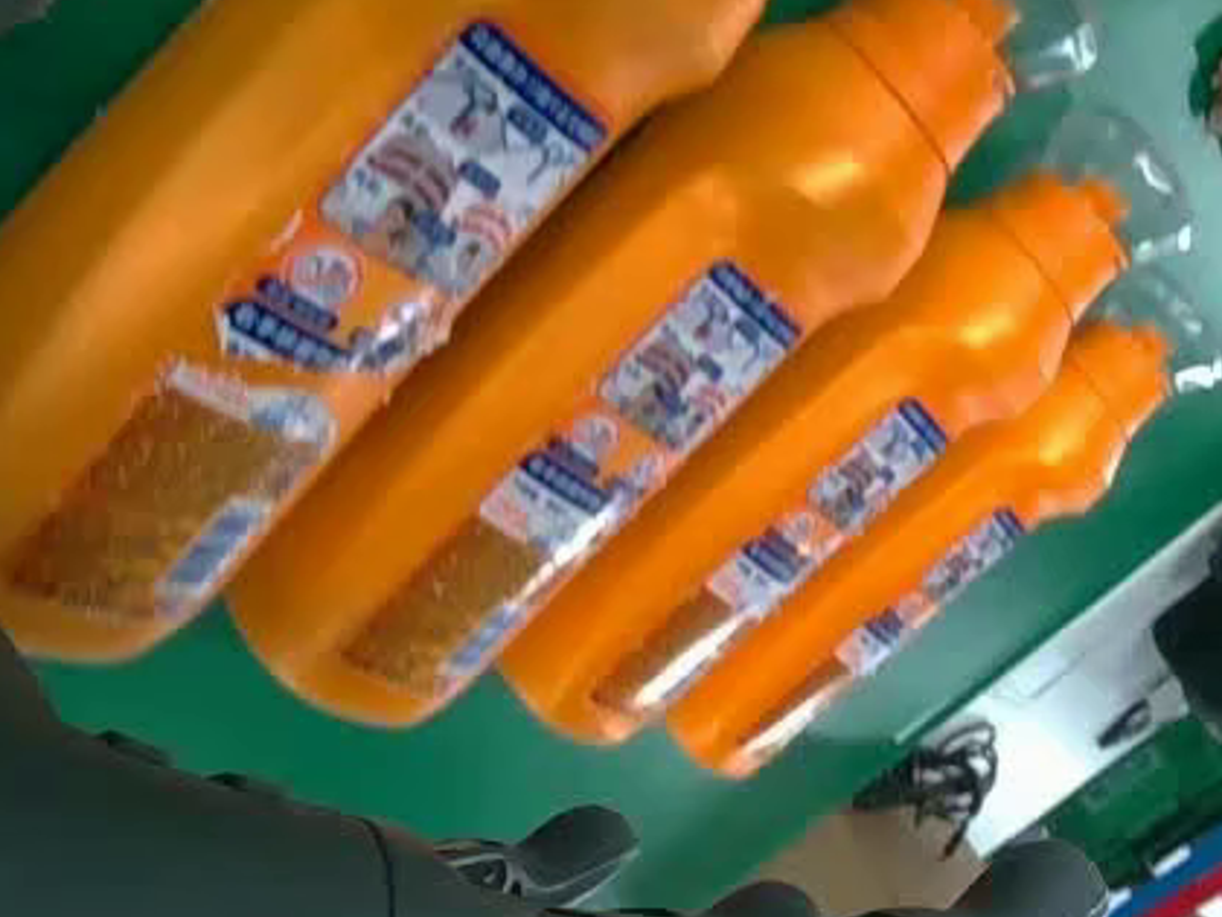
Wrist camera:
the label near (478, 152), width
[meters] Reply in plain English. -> 0.039 meters, roughly.
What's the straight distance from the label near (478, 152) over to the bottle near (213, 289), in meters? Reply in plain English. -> I'd say 0.061 meters.
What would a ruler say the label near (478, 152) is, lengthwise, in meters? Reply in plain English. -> My estimate is 0.083 meters.
